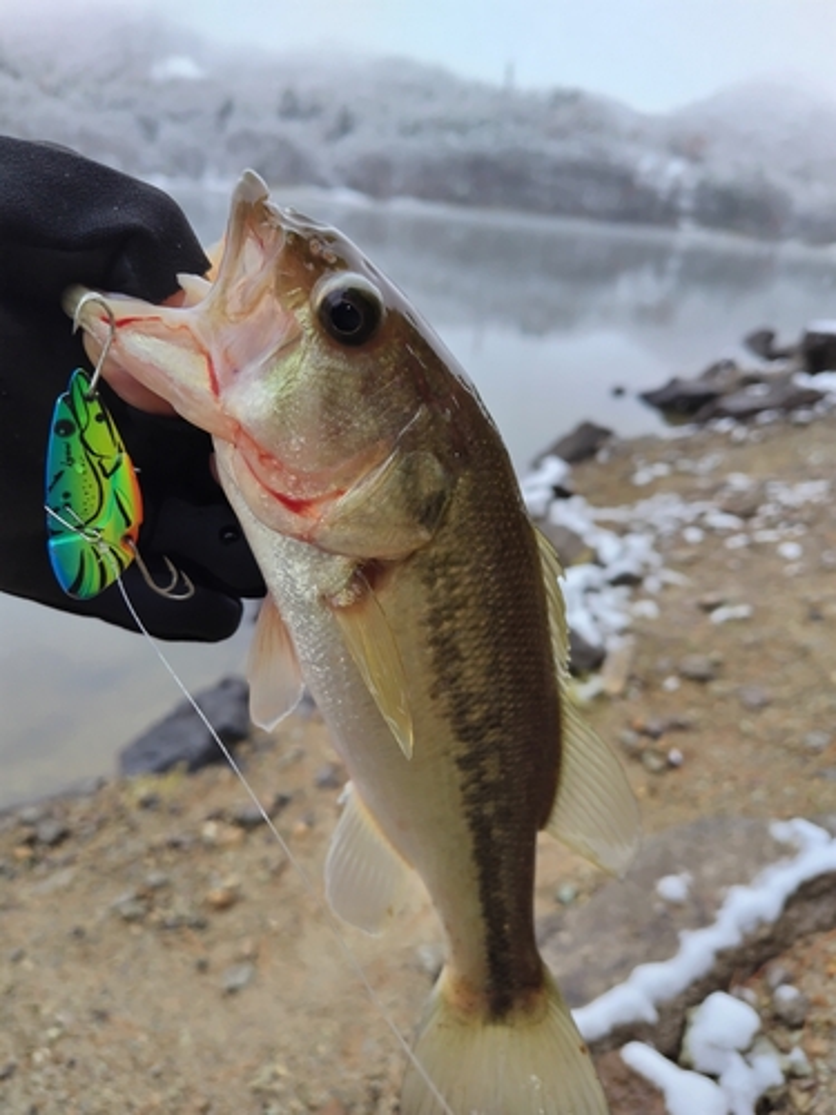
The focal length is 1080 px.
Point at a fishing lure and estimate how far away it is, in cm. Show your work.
Pixel: (94, 491)
Edge pixels: (81, 299), (108, 587)
Size in the image = √((108 - 81)² + (587 - 299)²) = 289 px
Physical size ≈ 8.0 cm
Distance from the camera = focal length × physical size / size in the image = 1080 × 8.0 / 289 = 29.9 cm
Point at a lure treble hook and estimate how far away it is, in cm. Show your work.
Pixel: (105, 344)
Edge pixels: (94, 291), (94, 395)
Size in the image = 395 - 291 = 104 px
Physical size ≈ 2.6 cm
Distance from the camera = focal length × physical size / size in the image = 1080 × 2.6 / 104 = 27.0 cm
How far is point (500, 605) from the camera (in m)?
0.306
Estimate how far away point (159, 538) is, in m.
0.374
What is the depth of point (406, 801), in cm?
33.3
